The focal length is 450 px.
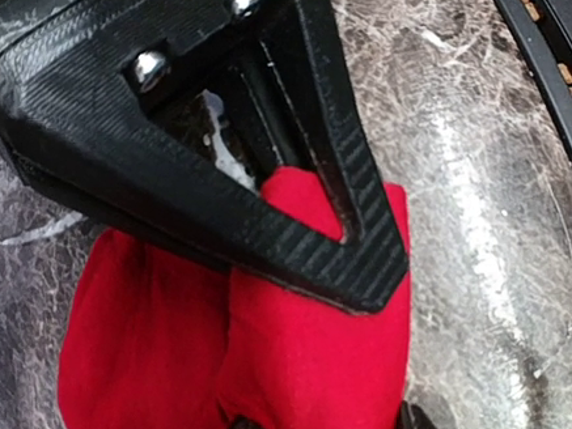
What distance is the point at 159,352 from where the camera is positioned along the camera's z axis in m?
0.107

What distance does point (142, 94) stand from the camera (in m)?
0.065

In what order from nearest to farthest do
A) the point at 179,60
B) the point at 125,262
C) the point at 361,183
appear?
the point at 179,60, the point at 361,183, the point at 125,262

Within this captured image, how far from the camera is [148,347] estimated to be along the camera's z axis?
10.8cm

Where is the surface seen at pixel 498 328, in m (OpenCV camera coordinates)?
(0.052, 0.029, 0.100)

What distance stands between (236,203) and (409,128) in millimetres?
67

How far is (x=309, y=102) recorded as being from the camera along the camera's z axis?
0.085 m

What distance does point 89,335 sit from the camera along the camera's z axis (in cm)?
11.0

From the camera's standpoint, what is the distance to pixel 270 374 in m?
0.081

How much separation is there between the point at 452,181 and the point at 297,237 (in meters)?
0.055

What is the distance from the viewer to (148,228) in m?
0.088

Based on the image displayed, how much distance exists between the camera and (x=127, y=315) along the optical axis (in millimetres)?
113

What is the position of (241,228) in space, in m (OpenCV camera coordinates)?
(-0.007, 0.002, 0.073)

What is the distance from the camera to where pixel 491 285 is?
0.104 m

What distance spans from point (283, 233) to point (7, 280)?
107 millimetres

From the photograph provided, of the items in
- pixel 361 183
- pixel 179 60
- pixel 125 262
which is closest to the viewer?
pixel 179 60

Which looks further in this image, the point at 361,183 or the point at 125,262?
the point at 125,262

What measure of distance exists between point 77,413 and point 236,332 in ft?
0.192

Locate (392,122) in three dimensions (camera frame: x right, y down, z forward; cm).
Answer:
(2.9, -2.6, 12.1)

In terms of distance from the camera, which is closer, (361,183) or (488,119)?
(361,183)

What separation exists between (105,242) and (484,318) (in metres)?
0.103

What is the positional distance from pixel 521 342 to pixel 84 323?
11.3 centimetres
